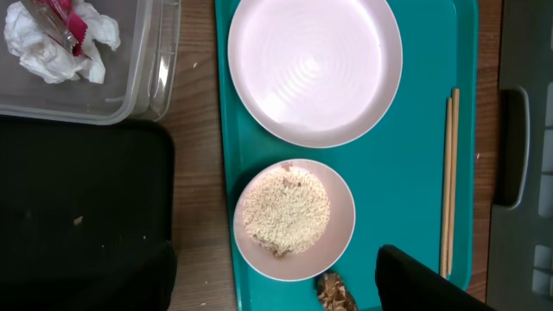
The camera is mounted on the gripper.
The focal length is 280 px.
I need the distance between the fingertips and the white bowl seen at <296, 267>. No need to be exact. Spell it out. Twenty-one centimetres
